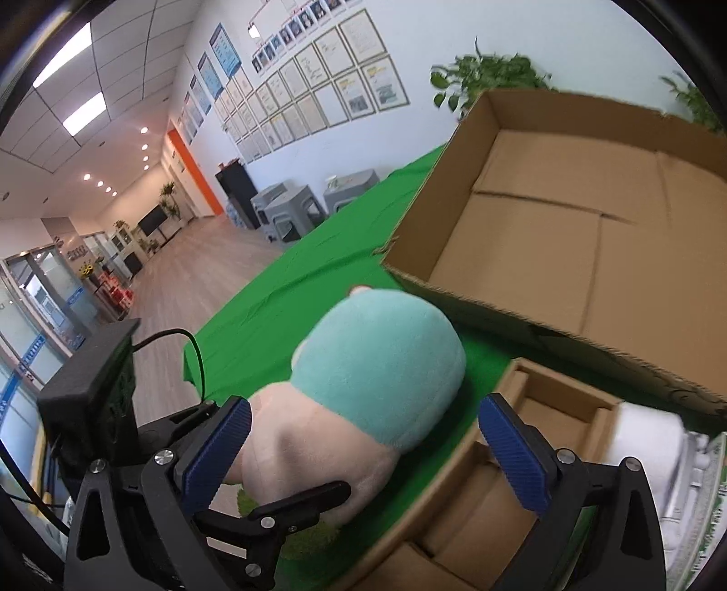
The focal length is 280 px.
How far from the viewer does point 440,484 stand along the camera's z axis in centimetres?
13.1

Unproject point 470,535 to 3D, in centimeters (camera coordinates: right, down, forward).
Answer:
(7.4, 15.1, 13.7)

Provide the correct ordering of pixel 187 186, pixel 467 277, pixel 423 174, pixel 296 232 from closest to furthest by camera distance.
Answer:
pixel 467 277 < pixel 423 174 < pixel 296 232 < pixel 187 186

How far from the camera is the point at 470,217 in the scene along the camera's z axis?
0.297m

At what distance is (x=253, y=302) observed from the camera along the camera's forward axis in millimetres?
456

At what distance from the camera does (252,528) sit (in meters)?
0.090

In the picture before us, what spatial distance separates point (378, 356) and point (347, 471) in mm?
67

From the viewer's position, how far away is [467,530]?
0.140 m

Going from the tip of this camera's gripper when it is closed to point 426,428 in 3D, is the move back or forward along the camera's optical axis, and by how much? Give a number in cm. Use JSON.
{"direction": "forward", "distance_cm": 3.6}

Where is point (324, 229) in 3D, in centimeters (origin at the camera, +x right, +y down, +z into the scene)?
(-8.0, -17.5, 55.0)

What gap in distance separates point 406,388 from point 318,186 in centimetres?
242.6

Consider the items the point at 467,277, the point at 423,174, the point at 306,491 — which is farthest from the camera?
the point at 423,174

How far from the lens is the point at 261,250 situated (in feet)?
9.314

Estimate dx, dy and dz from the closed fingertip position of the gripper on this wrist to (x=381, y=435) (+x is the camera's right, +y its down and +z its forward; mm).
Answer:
(9, 31, 19)

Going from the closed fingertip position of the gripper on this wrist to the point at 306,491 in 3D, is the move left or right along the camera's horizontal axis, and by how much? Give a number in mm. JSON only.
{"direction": "left", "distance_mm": 30}

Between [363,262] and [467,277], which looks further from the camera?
[363,262]

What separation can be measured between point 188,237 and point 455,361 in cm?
658.5

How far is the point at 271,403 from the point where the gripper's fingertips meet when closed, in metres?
0.059

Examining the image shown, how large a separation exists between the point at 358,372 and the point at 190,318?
116.68 inches

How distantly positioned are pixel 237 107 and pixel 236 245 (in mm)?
1810

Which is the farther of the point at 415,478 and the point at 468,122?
the point at 468,122

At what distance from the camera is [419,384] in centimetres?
15.8

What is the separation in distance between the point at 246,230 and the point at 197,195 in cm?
284.2

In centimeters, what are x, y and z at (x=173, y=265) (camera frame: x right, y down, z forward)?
(-351.7, -92.3, 427.1)

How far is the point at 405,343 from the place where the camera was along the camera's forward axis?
0.157 metres

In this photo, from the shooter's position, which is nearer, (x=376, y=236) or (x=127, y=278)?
(x=376, y=236)

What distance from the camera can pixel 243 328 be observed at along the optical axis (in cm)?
41.0
